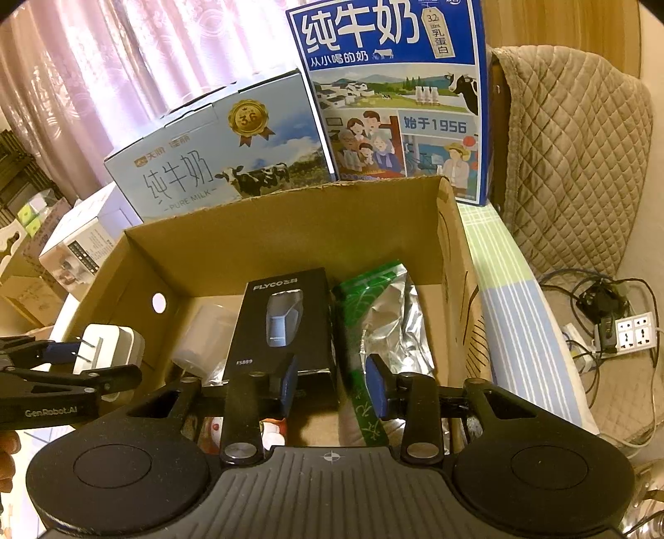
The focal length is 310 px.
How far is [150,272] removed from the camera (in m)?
0.33

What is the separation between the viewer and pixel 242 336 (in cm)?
23.8

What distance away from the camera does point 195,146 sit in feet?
1.04

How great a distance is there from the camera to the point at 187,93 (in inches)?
39.71

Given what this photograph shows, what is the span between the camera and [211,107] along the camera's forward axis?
0.941ft

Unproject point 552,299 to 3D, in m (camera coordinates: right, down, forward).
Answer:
(0.506, 0.027, 0.581)

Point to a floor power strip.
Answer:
[635,331]

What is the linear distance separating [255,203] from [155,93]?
4.062 feet

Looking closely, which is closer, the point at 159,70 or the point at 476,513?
the point at 476,513

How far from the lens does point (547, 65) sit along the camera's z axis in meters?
0.28

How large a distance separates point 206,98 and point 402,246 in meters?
0.30

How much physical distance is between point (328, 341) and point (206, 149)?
272mm

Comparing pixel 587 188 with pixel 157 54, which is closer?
pixel 587 188

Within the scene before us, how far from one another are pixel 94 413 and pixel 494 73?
0.54m

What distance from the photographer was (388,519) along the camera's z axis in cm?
3.9

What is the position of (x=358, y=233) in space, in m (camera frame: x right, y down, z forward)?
(0.023, -0.046, 0.261)

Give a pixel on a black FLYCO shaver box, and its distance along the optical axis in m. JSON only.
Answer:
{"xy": [282, 323], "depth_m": 0.241}

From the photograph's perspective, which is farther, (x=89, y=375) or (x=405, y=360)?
(x=405, y=360)

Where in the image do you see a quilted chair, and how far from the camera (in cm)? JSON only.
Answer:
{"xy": [572, 166], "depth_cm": 37.9}

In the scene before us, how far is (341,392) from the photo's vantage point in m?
0.23

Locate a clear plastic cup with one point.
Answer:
(207,331)
